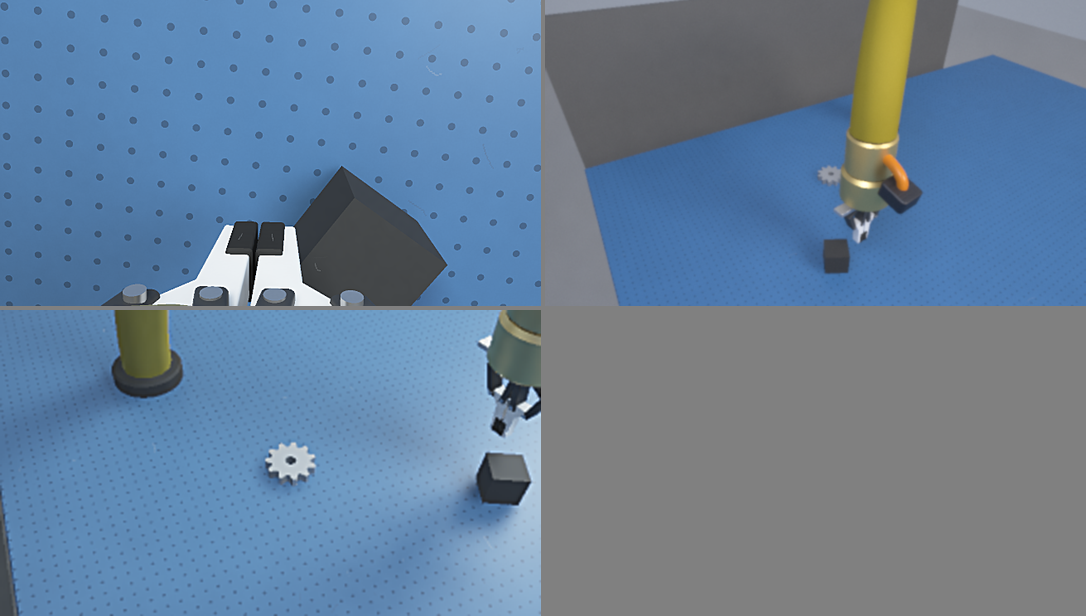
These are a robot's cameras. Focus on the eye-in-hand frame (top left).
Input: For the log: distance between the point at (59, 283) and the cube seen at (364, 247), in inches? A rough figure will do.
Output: 5
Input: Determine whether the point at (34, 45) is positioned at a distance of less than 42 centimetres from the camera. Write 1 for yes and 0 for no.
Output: 1
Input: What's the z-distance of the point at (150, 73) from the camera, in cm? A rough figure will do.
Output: 18
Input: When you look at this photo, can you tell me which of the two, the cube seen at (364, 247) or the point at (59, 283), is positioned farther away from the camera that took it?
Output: point at (59, 283)
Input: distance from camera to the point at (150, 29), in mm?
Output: 173
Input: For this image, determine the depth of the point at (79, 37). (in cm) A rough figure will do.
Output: 17
